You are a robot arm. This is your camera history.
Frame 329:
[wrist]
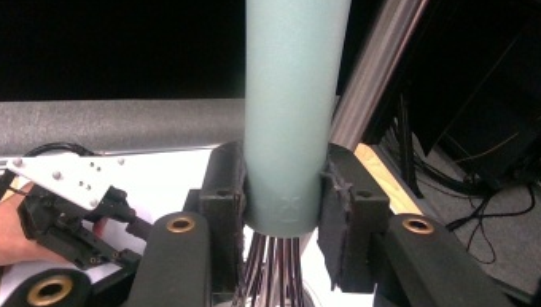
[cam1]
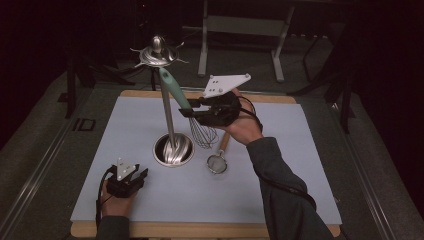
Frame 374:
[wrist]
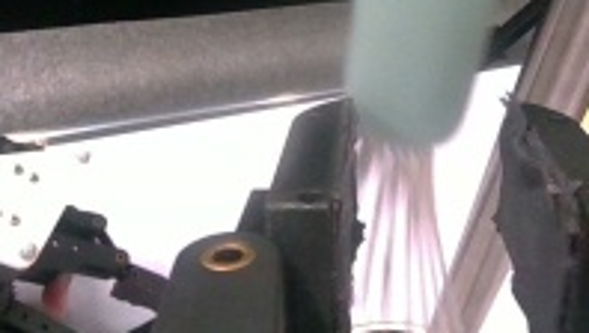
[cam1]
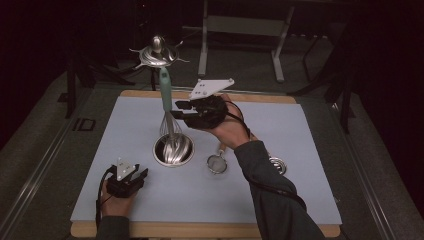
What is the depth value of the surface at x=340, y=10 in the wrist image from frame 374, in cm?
~153.2 cm

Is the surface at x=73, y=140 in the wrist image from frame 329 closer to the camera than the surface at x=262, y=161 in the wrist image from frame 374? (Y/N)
N

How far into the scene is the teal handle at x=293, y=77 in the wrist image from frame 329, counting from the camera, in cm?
~8.1 cm

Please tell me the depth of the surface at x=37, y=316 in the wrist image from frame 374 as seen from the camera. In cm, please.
~31.2 cm

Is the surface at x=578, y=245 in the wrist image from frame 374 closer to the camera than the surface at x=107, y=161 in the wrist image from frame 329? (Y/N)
Y

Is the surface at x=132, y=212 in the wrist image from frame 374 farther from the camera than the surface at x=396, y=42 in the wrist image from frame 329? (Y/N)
Y

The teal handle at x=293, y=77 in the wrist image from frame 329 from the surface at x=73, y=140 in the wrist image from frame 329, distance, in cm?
~135.9 cm

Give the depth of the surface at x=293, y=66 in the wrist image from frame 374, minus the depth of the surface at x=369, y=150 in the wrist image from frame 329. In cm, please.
74.8 cm

